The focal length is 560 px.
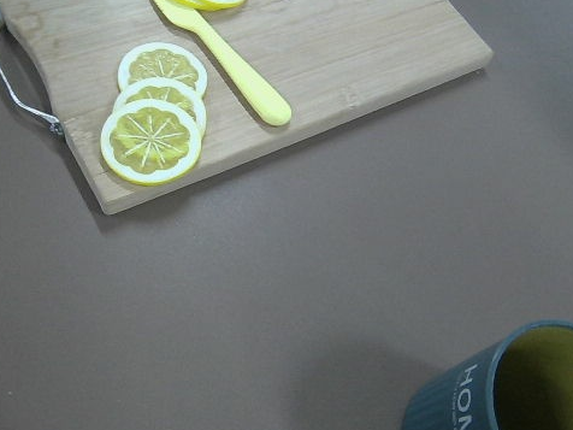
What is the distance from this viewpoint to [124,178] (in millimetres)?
324

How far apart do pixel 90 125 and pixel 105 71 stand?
45 mm

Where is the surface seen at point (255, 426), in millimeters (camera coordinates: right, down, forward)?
(-16, 112, 292)

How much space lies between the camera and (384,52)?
430 mm

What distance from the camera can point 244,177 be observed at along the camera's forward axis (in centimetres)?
36.6

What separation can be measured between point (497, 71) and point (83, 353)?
1.268 feet

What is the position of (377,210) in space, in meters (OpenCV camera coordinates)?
(0.061, -0.003, 0.377)

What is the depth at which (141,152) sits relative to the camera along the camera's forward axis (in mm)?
330

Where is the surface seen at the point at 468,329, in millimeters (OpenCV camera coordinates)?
(113, 71, 347)

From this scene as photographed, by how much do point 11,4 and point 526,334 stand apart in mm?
370

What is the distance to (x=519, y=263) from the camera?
1.249ft

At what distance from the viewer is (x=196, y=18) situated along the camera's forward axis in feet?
1.29

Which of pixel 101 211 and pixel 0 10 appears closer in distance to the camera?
pixel 101 211

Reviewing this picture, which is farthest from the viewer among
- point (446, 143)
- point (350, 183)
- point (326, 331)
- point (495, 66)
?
point (495, 66)

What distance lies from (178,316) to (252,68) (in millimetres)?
176

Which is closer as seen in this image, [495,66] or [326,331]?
[326,331]

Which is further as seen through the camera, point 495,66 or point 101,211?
point 495,66

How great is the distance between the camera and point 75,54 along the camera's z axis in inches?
14.28

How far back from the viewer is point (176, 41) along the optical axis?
38.7 centimetres

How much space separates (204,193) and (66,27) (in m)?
0.15

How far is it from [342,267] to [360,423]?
0.304ft

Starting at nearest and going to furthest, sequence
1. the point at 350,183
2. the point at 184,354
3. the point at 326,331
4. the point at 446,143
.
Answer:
1. the point at 184,354
2. the point at 326,331
3. the point at 350,183
4. the point at 446,143

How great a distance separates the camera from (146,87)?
35.1 centimetres
